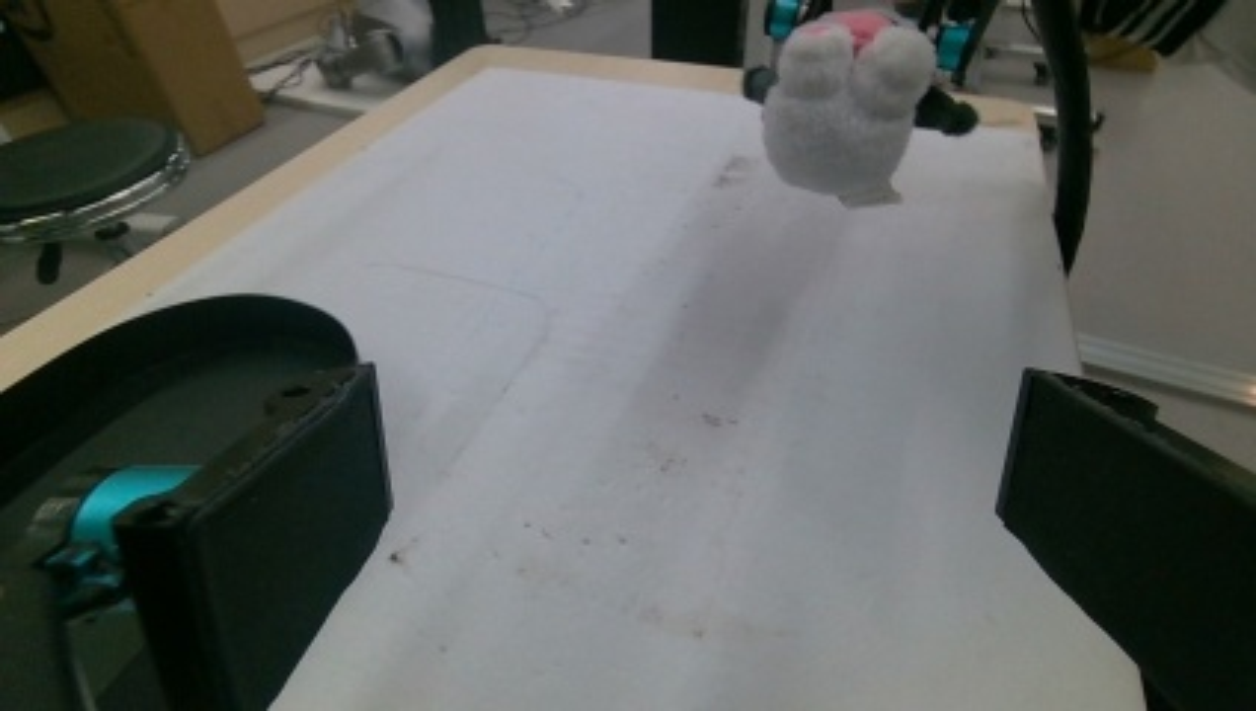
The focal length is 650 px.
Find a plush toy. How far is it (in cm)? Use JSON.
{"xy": [848, 96], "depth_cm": 19.8}
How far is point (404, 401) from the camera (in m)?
0.31
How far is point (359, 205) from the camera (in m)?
0.45
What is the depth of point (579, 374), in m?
0.32
